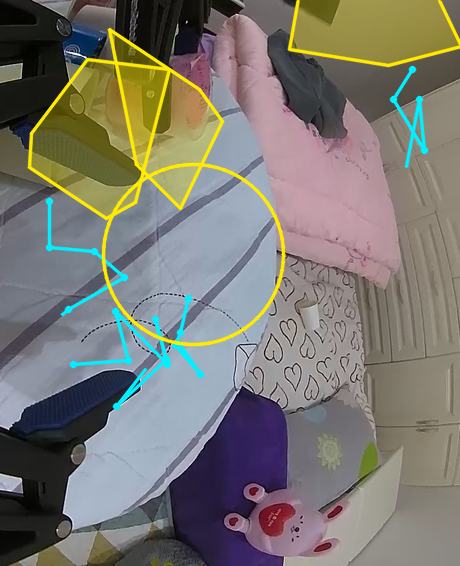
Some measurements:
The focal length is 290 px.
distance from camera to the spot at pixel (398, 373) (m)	1.467
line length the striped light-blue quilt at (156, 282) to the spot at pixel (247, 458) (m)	0.338
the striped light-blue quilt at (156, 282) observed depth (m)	0.199
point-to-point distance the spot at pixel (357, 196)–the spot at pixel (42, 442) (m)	1.076
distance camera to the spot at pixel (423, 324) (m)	1.400
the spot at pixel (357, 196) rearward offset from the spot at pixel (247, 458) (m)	0.554
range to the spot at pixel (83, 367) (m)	0.153
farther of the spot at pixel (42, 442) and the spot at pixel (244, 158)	spot at pixel (244, 158)
